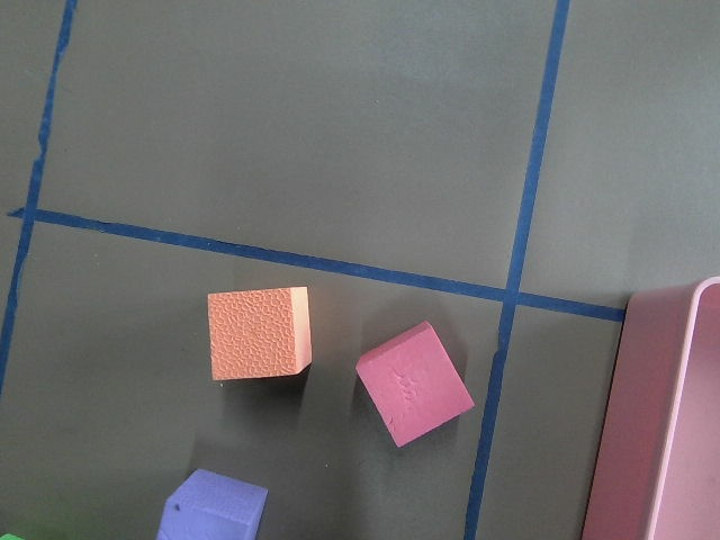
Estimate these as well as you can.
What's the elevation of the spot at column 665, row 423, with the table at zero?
Its height is 96 mm.
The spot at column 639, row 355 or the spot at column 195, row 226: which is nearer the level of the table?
The spot at column 195, row 226 is lower.
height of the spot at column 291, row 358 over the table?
It's 61 mm up.
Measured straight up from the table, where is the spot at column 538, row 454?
It's 0 mm up.
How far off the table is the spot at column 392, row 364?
Its height is 58 mm.
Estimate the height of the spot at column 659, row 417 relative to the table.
Its height is 88 mm.
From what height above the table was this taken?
The camera is at 415 mm.
